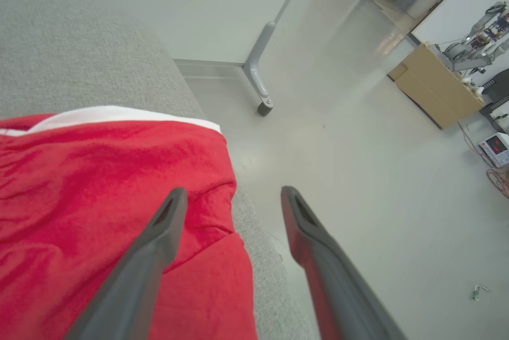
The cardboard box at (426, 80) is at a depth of 170.5 cm.
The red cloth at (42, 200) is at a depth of 10.9 cm.
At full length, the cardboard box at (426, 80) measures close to 59.3 cm.
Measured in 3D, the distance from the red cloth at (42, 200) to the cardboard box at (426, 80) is 234.6 cm.
